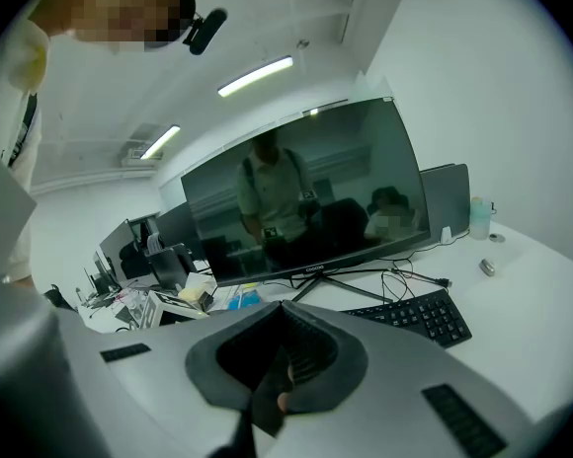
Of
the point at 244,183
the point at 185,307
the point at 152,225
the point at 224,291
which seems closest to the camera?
the point at 185,307

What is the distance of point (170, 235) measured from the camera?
89.9 cm

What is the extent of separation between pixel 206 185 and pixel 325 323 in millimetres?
416

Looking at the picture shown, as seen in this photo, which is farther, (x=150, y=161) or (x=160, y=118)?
(x=150, y=161)

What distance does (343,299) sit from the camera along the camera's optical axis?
0.357m

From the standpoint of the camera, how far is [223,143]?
2.695 metres

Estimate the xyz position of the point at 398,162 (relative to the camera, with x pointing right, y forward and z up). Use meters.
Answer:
(0.256, 0.276, 0.151)

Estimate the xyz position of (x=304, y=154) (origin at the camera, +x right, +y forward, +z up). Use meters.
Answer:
(0.041, 0.311, 0.167)

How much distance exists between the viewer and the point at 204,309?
1.567ft

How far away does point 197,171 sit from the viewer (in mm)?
365

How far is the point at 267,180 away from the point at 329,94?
10.080 feet

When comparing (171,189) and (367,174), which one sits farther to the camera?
(171,189)

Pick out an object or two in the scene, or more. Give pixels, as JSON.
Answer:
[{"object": "keyboard", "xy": [418, 318]}]

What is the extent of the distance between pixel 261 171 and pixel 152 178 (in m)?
4.894

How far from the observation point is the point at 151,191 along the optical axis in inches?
128.29

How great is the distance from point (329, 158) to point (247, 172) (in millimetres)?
194

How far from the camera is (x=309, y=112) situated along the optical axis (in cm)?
233.3

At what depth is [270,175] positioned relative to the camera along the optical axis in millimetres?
333
